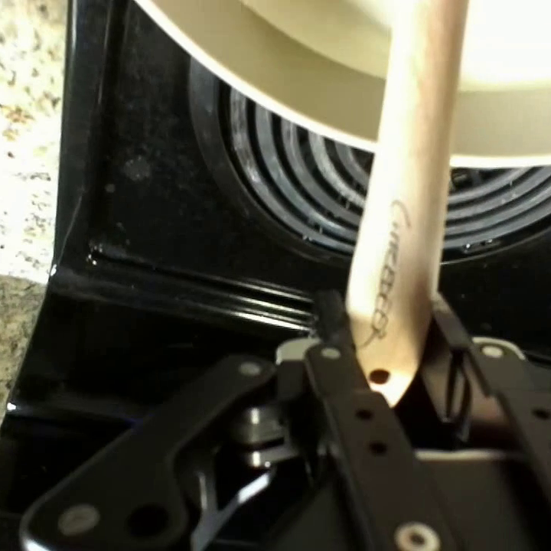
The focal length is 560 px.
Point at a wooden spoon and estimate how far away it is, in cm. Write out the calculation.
Location: (395, 272)
Opposite edges: (367, 192), (446, 205)
Apparent size = √((446 − 367)² + (205 − 192)²) = 80 px
True size ≈ 2.1 cm
Depth = focal length × true size ÷ apparent size = 560 × 2.1 ÷ 80 = 14.7 cm
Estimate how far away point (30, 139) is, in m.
0.344
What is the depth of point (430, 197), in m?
0.146
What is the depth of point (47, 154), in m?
0.351
